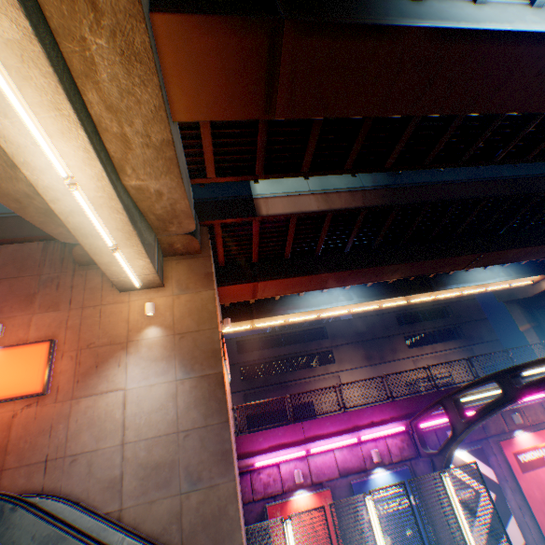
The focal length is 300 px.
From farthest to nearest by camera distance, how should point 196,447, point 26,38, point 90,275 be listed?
point 90,275, point 196,447, point 26,38

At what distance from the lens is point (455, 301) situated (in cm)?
4071

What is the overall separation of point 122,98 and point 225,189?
8.07m

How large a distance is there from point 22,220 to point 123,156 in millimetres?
8387

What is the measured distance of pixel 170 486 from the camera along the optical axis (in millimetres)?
8293

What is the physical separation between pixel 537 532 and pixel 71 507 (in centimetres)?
1702

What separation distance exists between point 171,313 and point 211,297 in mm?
1489

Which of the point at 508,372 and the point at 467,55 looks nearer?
the point at 467,55

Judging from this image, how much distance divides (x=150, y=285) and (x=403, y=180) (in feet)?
42.8

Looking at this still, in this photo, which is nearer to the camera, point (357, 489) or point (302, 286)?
point (357, 489)

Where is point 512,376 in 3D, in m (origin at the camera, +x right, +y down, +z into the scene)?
(6.35, 2.75, 7.68)

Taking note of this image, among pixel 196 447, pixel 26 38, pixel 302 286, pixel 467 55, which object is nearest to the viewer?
pixel 26 38

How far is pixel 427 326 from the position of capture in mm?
38563

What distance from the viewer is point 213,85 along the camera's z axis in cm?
670

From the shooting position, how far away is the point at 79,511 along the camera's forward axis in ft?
24.7

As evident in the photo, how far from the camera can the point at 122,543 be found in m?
7.29

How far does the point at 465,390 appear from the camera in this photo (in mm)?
9264

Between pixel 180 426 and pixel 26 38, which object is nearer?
pixel 26 38

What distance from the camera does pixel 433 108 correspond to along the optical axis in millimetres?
8229

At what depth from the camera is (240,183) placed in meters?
14.1

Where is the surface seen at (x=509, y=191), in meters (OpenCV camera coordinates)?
(12.70, -4.33, 15.59)

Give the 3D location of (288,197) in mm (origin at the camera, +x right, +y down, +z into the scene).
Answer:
(793, -3531, 14012)

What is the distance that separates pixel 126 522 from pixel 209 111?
1059cm
